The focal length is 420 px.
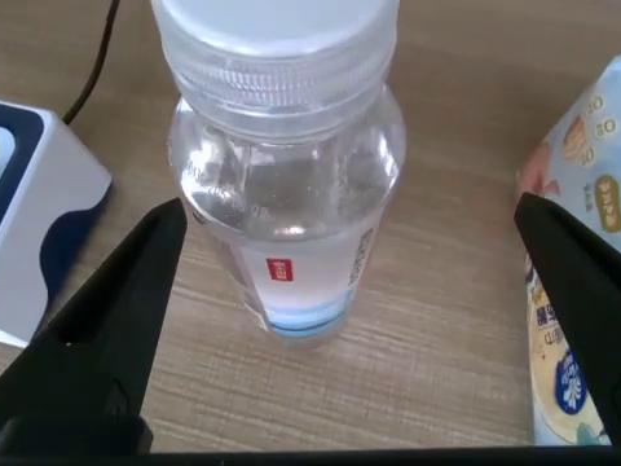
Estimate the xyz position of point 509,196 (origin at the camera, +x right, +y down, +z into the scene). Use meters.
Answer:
(0.125, -0.024, 0.263)

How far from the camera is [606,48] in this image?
0.991 feet

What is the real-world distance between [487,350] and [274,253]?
17.6 centimetres

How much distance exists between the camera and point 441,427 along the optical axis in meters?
0.215

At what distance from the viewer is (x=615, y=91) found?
182 mm

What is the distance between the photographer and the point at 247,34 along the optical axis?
64mm

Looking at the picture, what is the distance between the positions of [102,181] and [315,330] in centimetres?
16.2

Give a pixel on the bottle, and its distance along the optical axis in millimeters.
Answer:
(285, 168), 89 millimeters

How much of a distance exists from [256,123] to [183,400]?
0.184 metres

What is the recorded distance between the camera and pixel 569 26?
12.13 inches

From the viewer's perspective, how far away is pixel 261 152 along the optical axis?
86 mm

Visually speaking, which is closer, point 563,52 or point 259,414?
point 259,414

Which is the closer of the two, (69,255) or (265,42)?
(265,42)

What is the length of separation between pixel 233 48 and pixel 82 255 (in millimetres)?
226

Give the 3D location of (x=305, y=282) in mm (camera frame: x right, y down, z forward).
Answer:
(-1, 14, 120)

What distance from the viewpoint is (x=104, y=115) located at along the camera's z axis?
28.5 cm

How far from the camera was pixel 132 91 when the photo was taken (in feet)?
0.954

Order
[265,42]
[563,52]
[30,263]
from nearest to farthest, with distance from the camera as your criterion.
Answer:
[265,42] < [30,263] < [563,52]
